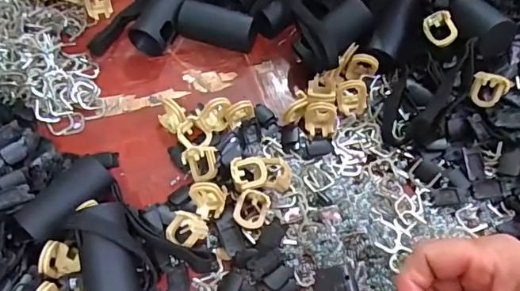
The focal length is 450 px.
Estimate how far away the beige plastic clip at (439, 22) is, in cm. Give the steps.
Edges: (432, 13), (447, 46)
Physical size ≈ 2.8 cm
Size in the image = √((447 - 432)² + (46 - 13)²) = 36 px
Distance from the camera = focal length × physical size / size in the image = 450 × 2.8 / 36 = 35.0 cm
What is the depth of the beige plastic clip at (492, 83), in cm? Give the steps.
Edges: (471, 85), (513, 85)
Physical size ≈ 3.1 cm
Size in the image = 513 - 471 = 42 px
Distance from the camera = focal length × physical size / size in the image = 450 × 3.1 / 42 = 33.2 cm
